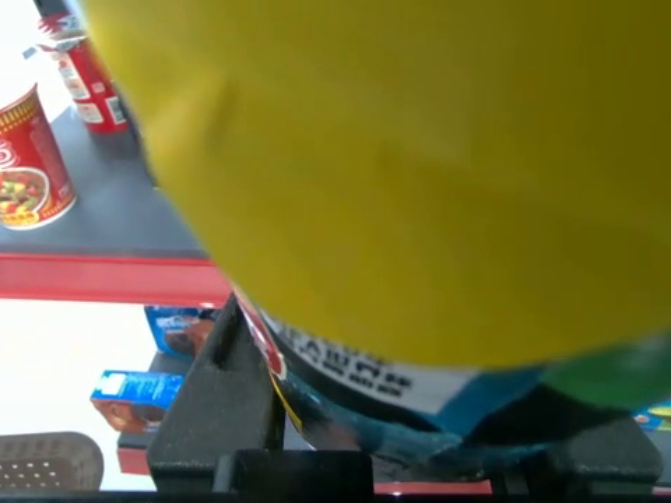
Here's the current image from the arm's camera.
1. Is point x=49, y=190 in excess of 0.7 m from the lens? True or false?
false
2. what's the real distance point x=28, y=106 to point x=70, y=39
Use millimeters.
116 mm
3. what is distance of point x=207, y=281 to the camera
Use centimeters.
35.7 cm
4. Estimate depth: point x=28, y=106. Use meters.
0.340 m
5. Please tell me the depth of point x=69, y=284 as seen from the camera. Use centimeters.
36.9 cm
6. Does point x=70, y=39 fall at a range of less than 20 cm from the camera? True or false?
false
